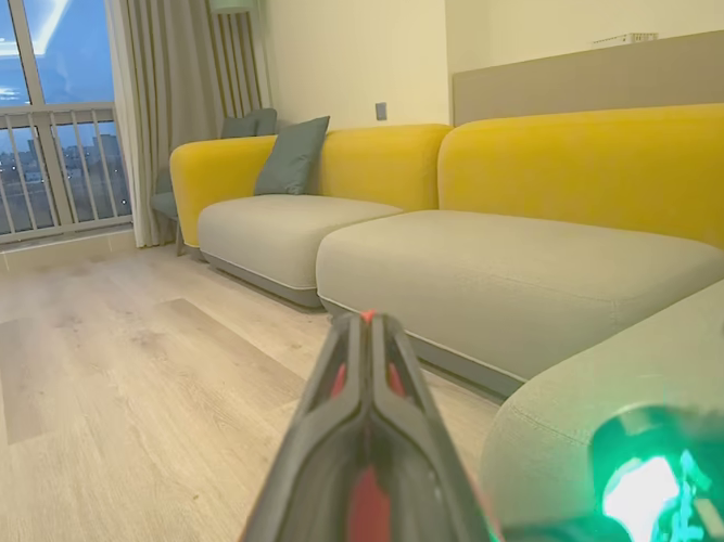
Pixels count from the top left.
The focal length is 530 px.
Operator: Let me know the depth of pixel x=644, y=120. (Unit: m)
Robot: Depth: 1.496 meters.
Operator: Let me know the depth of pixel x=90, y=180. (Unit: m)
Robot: Depth: 3.848 meters.
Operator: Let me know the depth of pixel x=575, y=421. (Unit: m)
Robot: Depth: 0.627 meters.
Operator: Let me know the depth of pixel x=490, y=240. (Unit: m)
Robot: Depth: 1.461 meters.
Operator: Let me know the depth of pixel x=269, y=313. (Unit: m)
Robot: Depth: 2.157 meters.
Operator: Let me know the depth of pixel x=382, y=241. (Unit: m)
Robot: Depth: 1.666 meters.
